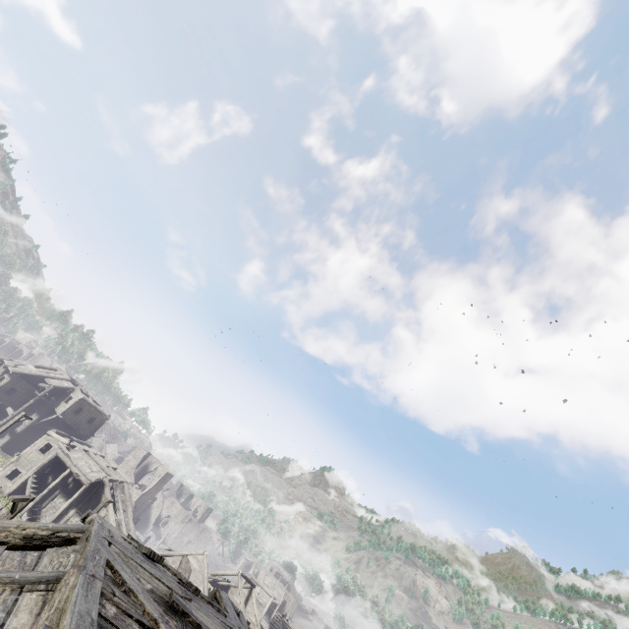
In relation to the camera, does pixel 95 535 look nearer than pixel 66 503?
Yes

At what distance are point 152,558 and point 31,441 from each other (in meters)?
43.5

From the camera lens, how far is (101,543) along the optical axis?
250 inches

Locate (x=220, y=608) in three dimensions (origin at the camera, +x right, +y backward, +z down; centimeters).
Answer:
(-256, -857, 802)

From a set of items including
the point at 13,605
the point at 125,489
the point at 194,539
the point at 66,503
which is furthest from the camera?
the point at 194,539

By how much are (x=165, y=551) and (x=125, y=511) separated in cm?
641

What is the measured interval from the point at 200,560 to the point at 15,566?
3427 cm

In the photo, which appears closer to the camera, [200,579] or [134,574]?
[134,574]

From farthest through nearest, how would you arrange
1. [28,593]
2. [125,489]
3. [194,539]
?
[194,539] → [125,489] → [28,593]

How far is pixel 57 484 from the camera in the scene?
94.4 ft

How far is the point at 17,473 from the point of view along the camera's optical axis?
30.5 metres

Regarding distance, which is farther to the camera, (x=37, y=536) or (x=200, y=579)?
(x=200, y=579)

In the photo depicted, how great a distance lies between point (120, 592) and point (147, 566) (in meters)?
1.98

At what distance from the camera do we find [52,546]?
22.0 ft

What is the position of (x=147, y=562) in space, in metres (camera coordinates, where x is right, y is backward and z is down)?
(-3.80, -7.18, 5.67)

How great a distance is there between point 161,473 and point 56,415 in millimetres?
22776

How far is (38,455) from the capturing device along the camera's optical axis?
2966 centimetres

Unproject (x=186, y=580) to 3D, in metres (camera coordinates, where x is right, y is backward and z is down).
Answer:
(-3.32, -8.15, 6.89)

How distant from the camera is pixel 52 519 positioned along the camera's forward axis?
89.7ft

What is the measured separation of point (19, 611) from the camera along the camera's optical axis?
4.23 meters

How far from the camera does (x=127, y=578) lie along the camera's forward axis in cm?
585

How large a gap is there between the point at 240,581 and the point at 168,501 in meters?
52.9

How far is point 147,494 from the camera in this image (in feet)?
161
